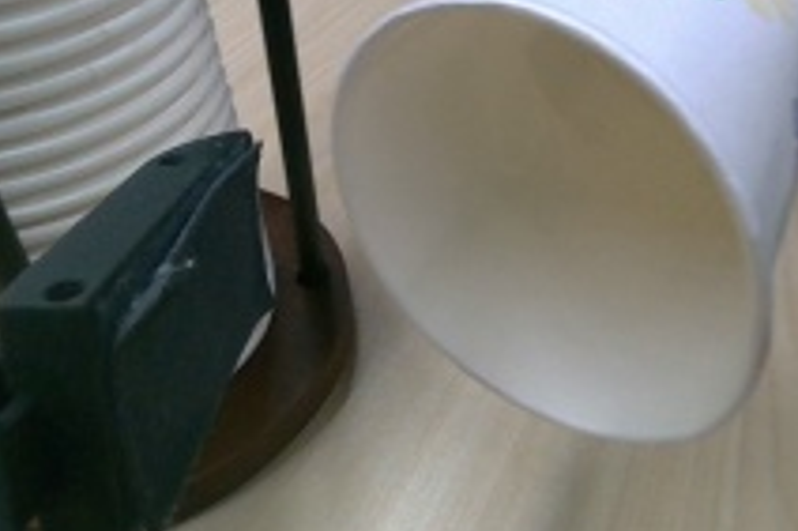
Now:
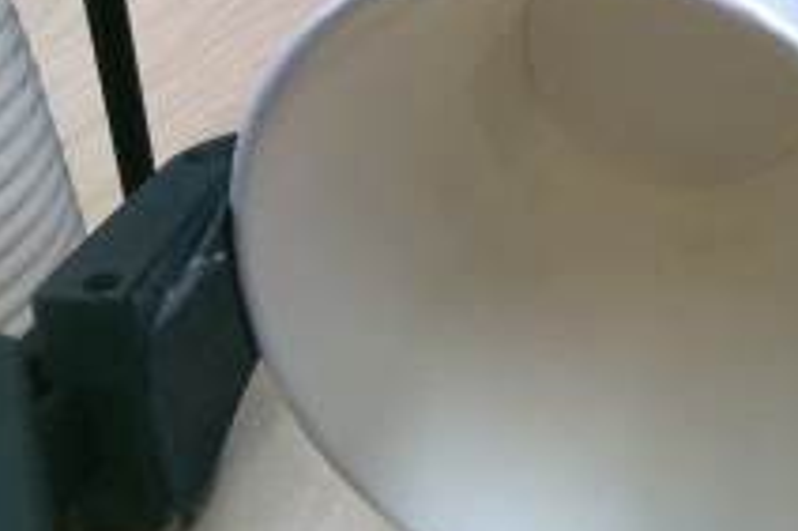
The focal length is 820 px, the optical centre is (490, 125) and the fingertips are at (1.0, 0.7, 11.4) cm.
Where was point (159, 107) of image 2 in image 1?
[301, 66]
